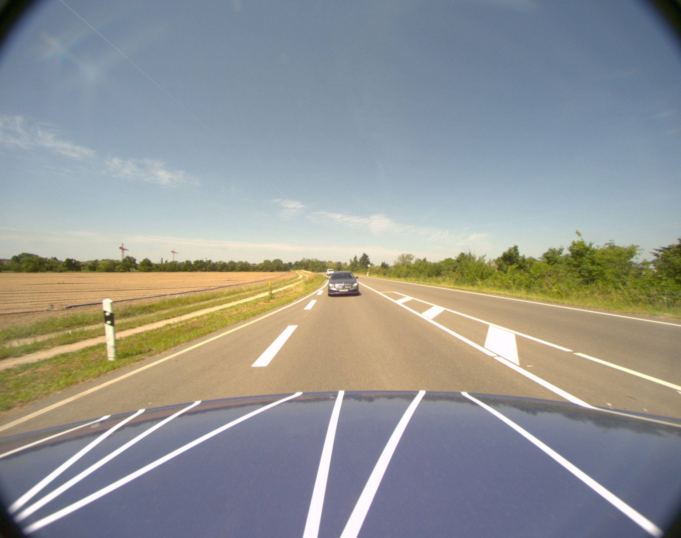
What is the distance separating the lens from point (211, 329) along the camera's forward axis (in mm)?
7265

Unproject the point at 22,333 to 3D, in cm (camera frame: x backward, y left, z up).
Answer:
(-710, 946, -183)

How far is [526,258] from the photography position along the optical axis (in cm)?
2913

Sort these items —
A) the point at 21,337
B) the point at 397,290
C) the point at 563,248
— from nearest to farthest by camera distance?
the point at 21,337
the point at 397,290
the point at 563,248

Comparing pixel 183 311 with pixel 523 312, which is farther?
pixel 183 311

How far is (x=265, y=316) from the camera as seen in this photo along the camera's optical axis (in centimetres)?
900

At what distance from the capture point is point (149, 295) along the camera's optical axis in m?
17.7

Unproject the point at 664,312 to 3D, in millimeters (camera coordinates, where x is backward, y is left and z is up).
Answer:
(-8310, -11217, -1416)

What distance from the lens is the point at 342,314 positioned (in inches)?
355

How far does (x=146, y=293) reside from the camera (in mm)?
19727

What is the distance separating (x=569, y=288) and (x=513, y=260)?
19098 mm

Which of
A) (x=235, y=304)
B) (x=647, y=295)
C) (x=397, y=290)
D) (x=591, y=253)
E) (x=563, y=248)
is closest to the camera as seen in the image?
(x=647, y=295)

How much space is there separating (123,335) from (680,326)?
15849mm

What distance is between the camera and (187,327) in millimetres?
7615

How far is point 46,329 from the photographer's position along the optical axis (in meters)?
7.46

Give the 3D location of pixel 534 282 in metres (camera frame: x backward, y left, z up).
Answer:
(-15.00, -12.08, -0.65)

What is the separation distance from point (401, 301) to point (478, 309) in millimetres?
3406

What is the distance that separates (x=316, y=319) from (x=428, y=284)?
17.5 meters

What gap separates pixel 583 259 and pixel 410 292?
733 inches

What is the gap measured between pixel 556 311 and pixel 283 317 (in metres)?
9.82

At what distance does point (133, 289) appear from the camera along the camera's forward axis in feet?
75.9

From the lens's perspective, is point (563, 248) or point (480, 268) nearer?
point (480, 268)

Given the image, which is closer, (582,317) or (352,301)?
(582,317)
